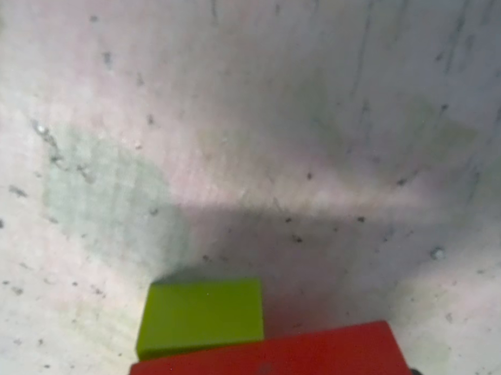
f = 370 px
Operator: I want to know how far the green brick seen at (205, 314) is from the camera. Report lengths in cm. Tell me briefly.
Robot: The z-distance from the camera to the green brick seen at (205, 314) is 8.7cm.
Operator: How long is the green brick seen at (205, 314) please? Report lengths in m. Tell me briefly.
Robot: The longest visible dimension of the green brick seen at (205, 314) is 0.028m.
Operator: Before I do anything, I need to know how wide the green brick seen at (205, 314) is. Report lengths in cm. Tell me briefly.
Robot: The physical width of the green brick seen at (205, 314) comes out to 1.6cm.
